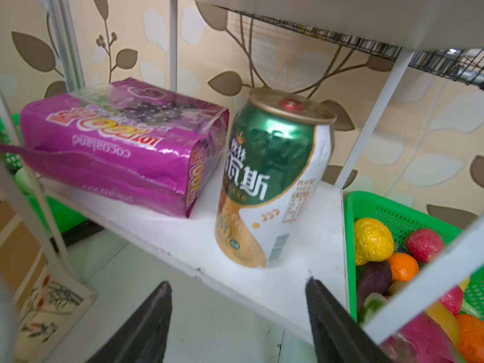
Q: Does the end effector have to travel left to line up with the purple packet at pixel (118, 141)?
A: Yep.
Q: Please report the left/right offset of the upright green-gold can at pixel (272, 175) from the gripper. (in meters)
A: right: 0.019
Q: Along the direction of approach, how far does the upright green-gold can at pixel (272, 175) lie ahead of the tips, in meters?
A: 0.037
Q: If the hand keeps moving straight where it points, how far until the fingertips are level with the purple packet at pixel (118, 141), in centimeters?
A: 8.0
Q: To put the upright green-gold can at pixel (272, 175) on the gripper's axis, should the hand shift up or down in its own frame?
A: up
